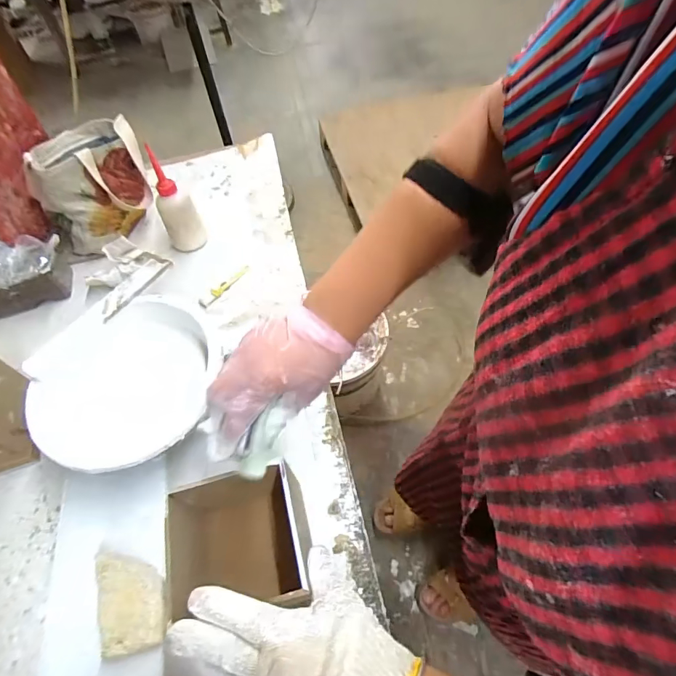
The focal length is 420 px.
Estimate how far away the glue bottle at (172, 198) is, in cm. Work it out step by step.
Edge pixels: (146, 143), (189, 252)
Physical span ≈ 18.9 cm
Apparent span = √((189 - 146)² + (252 - 143)²) = 117 px
Depth = focal length · physical span / apparent span = 420 · 18.9 / 117 = 67.8 cm
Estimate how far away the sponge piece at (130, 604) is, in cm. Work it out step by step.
Edge pixels: (107, 549), (111, 659)
Physical span ≈ 11.0 cm
Apparent span = √((111 - 107)² + (659 - 549)²) = 110 px
Depth = focal length · physical span / apparent span = 420 · 11.0 / 110 = 42.0 cm
